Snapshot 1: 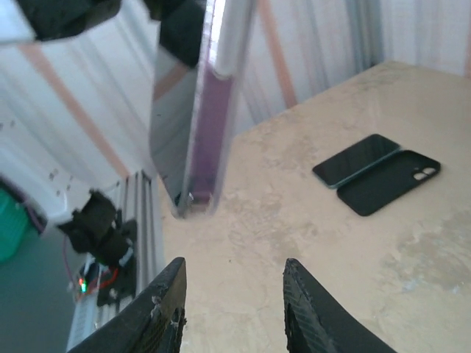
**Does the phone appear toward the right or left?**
right

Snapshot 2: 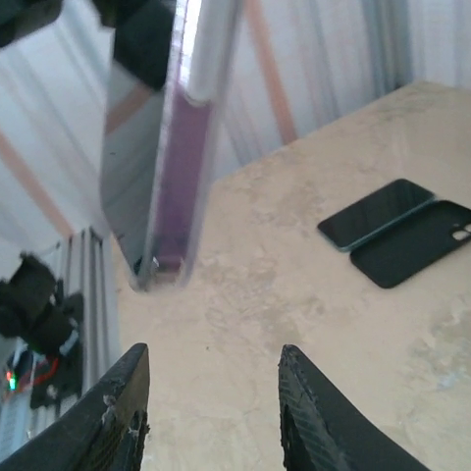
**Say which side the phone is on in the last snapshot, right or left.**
right

